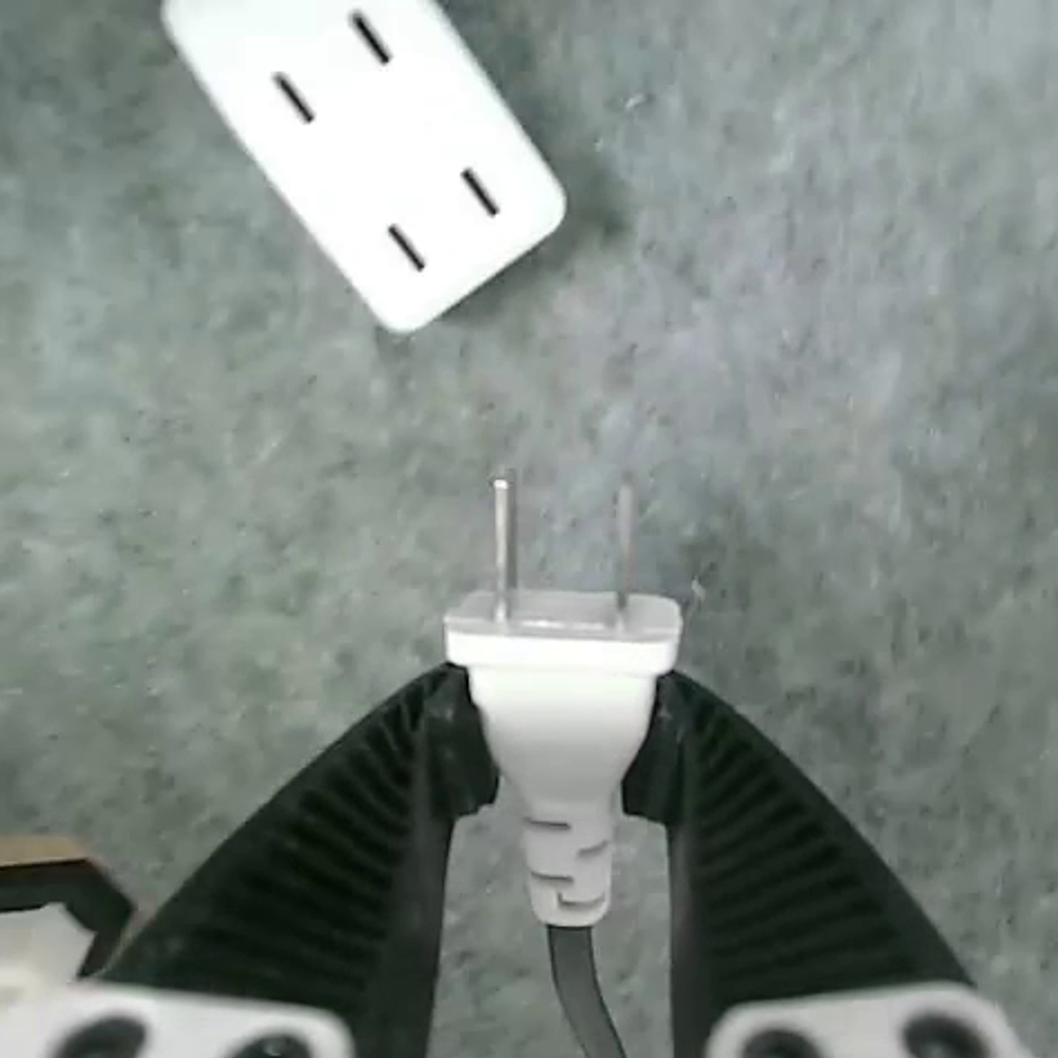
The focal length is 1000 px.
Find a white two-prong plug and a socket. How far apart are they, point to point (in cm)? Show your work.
White two-prong plug: pixel (559, 646), depth ≈ 11.3 cm
Socket: pixel (362, 146), depth ≈ 12.3 cm
Gap across the image ≈ 6.5 cm
Depth gap = 12.3 - 11.3 = 1.0 cm
Straight-line distance = sqrt(gap across the image^2 + depth gap^2) = sqrt(6.5^2 + 1.0^2) = 6.6 cm
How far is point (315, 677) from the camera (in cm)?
16.6
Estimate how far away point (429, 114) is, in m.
0.123
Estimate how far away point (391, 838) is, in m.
0.097
